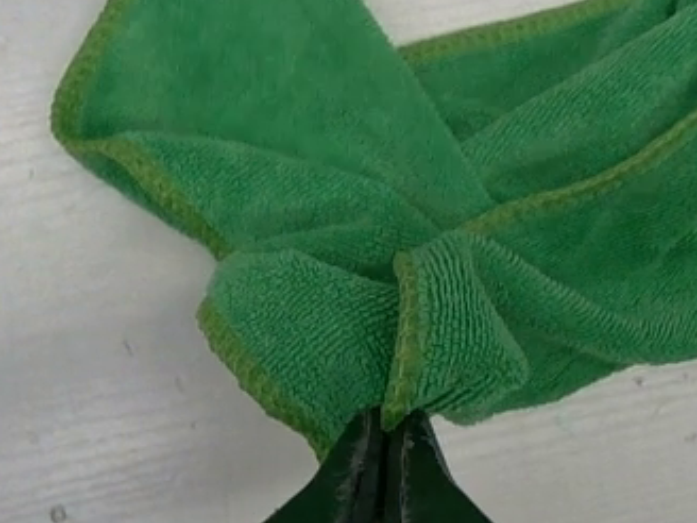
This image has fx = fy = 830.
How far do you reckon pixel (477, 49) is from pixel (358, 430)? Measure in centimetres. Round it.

approx. 12 centimetres

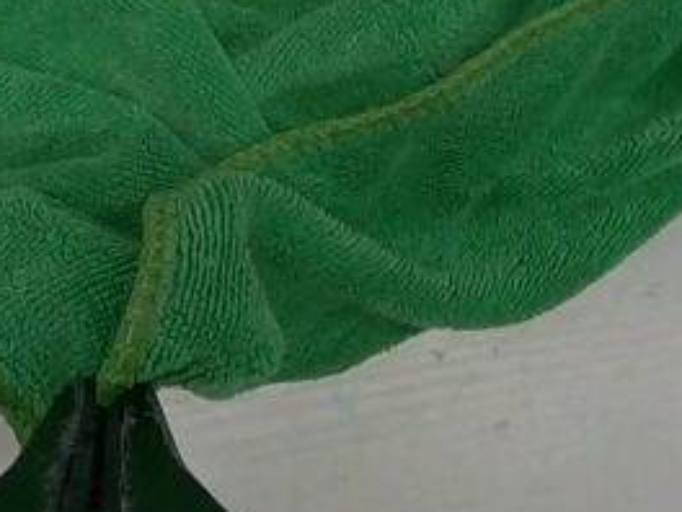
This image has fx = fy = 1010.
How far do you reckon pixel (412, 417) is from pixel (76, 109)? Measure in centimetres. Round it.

approx. 11 centimetres

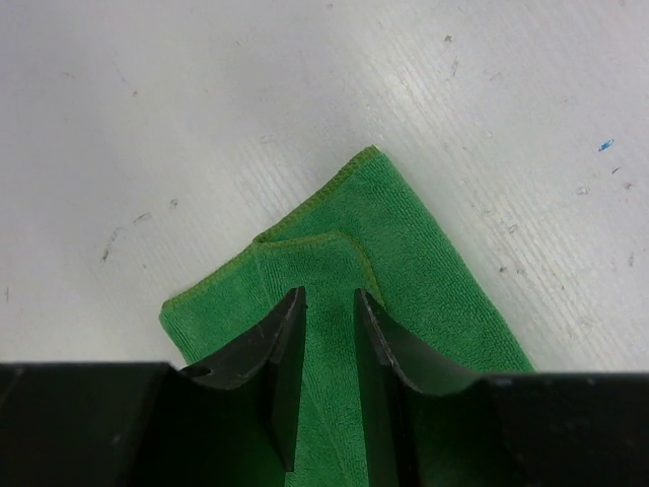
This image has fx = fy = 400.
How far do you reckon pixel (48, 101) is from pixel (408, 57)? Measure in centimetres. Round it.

approx. 20 centimetres

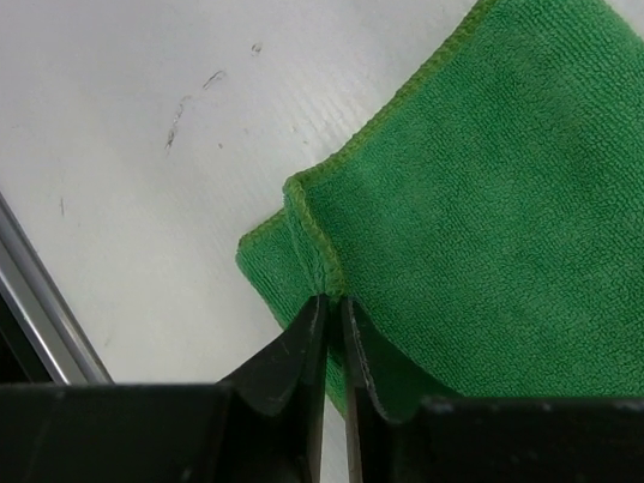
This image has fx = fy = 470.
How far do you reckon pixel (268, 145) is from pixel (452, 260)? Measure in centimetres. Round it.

approx. 8 centimetres

